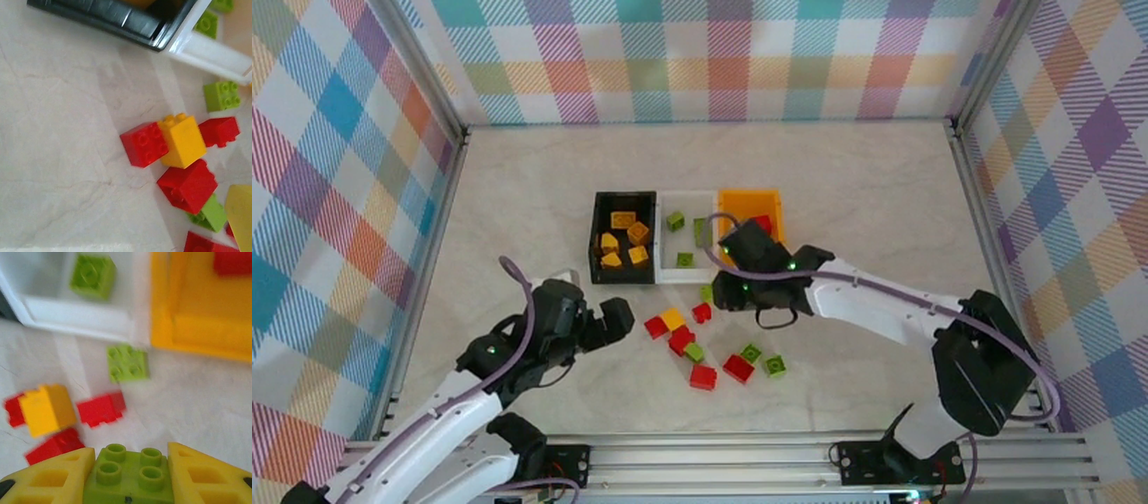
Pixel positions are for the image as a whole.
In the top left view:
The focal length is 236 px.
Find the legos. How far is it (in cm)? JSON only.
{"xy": [182, 141], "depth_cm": 20.8}
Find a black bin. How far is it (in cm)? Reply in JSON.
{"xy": [97, 6], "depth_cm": 17.9}
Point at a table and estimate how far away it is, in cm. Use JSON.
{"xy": [7, 114], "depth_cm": 17.8}
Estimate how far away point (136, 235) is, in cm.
21.3
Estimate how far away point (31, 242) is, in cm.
17.5
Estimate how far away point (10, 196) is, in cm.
17.2
